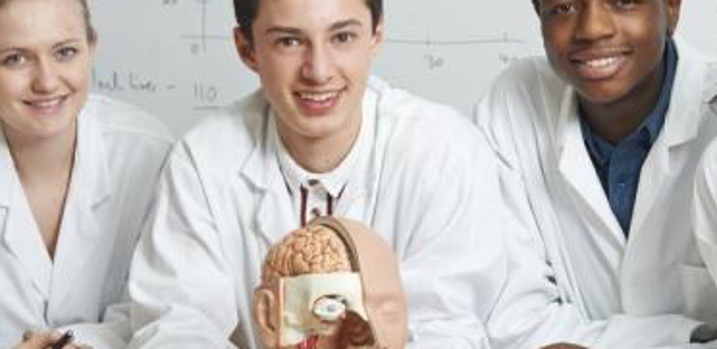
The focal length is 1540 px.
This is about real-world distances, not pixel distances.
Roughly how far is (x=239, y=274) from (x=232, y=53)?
1242mm

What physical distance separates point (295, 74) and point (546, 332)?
1.74ft

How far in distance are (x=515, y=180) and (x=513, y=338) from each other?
280 mm

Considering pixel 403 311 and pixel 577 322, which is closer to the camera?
pixel 403 311

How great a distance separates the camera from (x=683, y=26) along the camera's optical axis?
10.9ft

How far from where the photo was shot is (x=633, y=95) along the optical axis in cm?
238

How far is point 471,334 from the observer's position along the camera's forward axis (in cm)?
209

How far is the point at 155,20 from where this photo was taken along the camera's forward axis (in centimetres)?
344

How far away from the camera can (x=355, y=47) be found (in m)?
2.13

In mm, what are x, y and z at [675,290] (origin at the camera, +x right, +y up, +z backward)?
(477, -174, -2295)

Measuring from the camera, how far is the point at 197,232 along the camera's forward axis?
2214 millimetres

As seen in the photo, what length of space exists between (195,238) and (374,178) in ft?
0.89

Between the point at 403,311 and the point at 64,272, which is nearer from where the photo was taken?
the point at 403,311

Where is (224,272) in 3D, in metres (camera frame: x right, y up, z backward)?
(-0.19, -0.14, -2.23)

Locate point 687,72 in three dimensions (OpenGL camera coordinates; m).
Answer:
(0.52, 0.16, -2.40)

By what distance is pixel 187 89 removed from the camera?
343 cm

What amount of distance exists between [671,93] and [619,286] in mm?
312

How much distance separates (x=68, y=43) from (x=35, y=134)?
150 mm

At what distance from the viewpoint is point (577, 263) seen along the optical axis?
7.79ft

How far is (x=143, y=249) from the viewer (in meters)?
2.26
